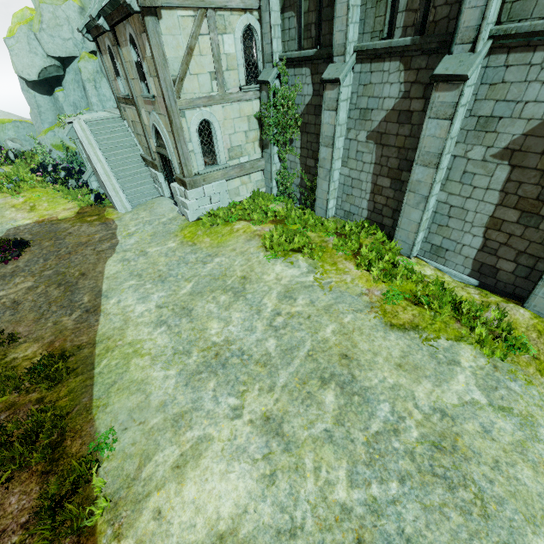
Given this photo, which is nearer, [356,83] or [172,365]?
[172,365]

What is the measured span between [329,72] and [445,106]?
13.1ft

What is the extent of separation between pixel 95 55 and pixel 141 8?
15.1 metres

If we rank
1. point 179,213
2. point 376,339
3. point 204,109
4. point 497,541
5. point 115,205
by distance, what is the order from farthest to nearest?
1. point 115,205
2. point 179,213
3. point 204,109
4. point 376,339
5. point 497,541

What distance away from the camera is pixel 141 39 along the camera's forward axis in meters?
9.63

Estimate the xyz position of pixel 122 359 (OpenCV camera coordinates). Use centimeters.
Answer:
(-367, 215, 676)

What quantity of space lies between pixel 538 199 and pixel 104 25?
15.9 meters

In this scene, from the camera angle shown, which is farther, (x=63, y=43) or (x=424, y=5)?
(x=63, y=43)

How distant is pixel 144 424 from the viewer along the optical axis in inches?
215

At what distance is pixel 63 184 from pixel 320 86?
651 inches

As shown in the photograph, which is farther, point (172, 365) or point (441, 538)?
point (172, 365)

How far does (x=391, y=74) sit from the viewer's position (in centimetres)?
792

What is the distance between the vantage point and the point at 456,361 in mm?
5673

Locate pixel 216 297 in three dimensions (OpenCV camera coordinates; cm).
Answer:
(-169, 78, 833)

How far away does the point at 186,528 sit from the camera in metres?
3.99

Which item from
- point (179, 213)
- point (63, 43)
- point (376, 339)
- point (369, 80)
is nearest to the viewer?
point (376, 339)

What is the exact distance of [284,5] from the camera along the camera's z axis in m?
9.92

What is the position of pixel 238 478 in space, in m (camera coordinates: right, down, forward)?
(-0.53, 3.26, 4.34)

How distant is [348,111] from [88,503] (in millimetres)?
11880

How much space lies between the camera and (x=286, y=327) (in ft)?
22.8

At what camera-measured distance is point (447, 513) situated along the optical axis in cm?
382

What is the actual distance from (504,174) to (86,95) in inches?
994

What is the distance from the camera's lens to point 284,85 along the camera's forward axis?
1104 centimetres
